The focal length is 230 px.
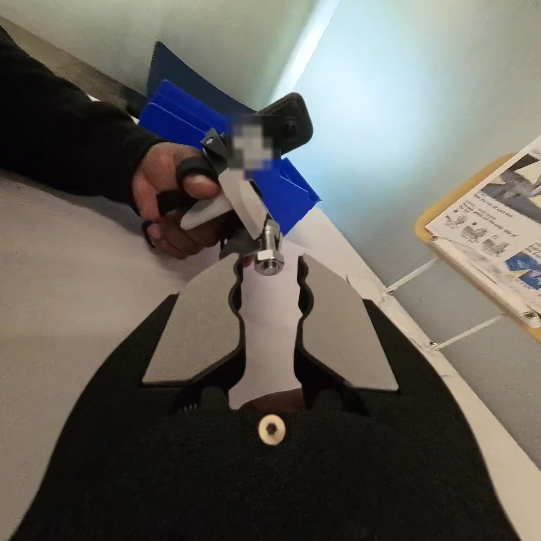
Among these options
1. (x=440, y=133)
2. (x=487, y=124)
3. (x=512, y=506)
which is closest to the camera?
(x=512, y=506)

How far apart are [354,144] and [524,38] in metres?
0.390

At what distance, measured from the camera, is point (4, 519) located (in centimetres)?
9.3

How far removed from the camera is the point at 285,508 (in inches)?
1.52

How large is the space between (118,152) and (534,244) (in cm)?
59.8

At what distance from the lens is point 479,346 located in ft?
1.450

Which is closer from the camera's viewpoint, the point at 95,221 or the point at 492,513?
the point at 492,513

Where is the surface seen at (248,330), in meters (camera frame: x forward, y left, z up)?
(0.236, 0.022, -0.062)

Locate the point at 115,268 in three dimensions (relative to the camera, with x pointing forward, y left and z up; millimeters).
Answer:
(202, 137, 2)

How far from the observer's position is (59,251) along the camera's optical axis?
18.5 cm

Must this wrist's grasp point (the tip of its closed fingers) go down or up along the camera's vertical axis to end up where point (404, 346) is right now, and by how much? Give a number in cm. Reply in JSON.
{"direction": "down", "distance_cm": 3.4}

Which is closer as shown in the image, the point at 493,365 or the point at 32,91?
the point at 32,91

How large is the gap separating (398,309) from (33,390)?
1.832 feet

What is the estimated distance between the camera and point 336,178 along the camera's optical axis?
2.660 feet

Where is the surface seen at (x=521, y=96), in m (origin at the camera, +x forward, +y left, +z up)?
(0.461, -0.509, 0.354)

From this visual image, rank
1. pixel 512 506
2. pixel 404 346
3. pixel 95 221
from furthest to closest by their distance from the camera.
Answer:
pixel 512 506 > pixel 95 221 > pixel 404 346

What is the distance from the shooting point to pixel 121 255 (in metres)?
0.215

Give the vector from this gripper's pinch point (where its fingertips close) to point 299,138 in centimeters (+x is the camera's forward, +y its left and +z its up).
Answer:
(8.5, -3.0, 12.2)

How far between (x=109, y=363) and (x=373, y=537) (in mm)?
71

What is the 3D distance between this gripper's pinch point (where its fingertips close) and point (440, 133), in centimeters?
68.9

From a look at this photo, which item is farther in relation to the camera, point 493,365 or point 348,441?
point 493,365

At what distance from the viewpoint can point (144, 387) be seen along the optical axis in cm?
6.0

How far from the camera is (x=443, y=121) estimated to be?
567 mm

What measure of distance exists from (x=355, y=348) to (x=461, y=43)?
88.9 centimetres

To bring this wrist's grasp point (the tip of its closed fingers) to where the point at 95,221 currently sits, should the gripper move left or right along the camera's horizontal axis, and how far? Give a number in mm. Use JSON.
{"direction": "left", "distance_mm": 174}

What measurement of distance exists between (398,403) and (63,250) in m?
0.246

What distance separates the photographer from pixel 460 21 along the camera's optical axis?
57.3 cm
